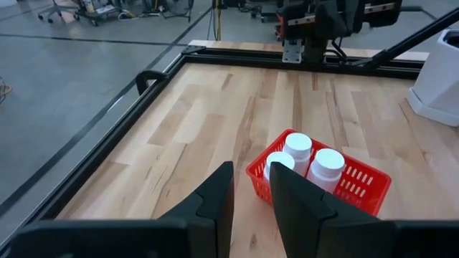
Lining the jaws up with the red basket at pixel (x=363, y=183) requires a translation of 16.8 centimetres right and 11.8 centimetres down.
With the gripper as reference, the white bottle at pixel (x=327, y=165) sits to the right.
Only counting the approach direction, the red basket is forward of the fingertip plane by 17.3 centimetres.
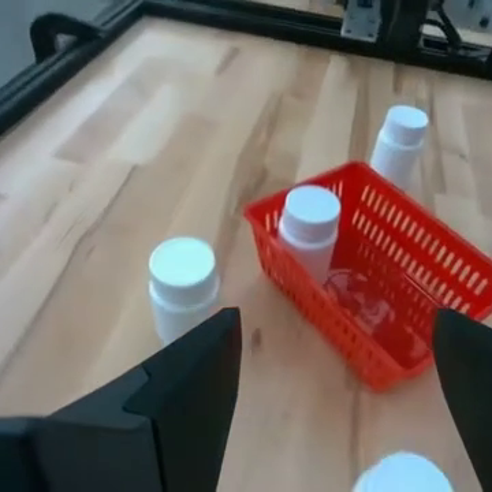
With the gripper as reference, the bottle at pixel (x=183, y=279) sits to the left.
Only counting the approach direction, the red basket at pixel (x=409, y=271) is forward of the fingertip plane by 21.8 centimetres.
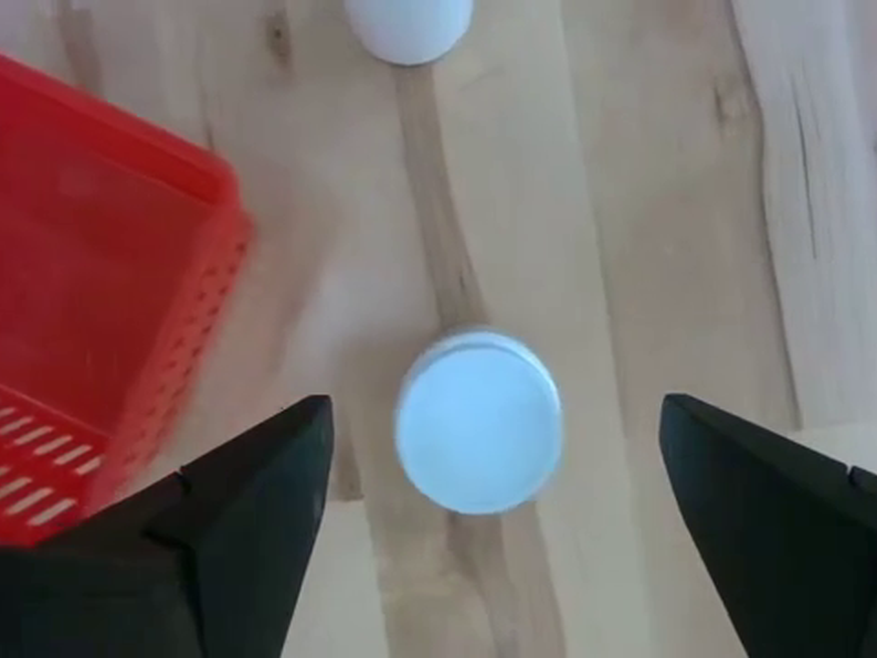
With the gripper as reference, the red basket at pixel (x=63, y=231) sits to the left.
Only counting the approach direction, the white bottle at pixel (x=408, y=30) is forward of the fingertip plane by 9.9 centimetres.
